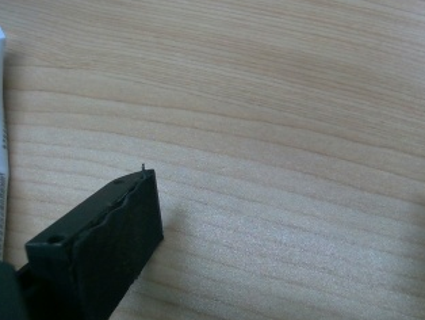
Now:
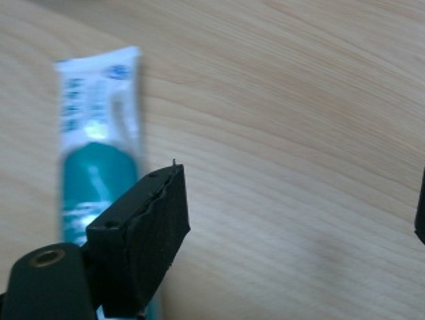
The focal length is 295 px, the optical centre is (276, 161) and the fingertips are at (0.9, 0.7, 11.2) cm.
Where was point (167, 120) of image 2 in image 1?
[47, 117]
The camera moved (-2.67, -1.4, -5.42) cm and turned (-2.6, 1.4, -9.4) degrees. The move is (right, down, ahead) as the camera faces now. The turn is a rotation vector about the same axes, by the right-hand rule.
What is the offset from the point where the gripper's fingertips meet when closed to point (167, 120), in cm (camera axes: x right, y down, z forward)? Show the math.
Same point in image 1: (47, 117)
Lens distortion: small
Without the rotation = (47, 117) rotated by (2.6, -1.4, 9.4) degrees = (44, 64)
Parallax in x = 44 - 167 = -123 px
Pixels from centre = 44 - 276 = -232 px
Depth = (focal length * move right - pixels from centre * move ahead) / parallax = (295 * (-2.67) - (-232) * (-5.42)) / (-123) = (-787.65 - 1257.44) / (-123) = -2045.09 / (-123) = 16.6 cm
Right of the camera = (x - centre x) * depth / focal length = (167 - 276) * 16.6 / 295 = -6.1 cm
Down from the camera = (y - centre y) * depth / focal length = (120 - 161) * 16.6 / 295 = -2.3 cm
Offset = (right, down, depth) - fingertips = (-6.1, -2.3, 16.6) - (0.9, 0.7, 11.2) = (-7.0, -3.0, 5.4) cm
Between the fingers? no
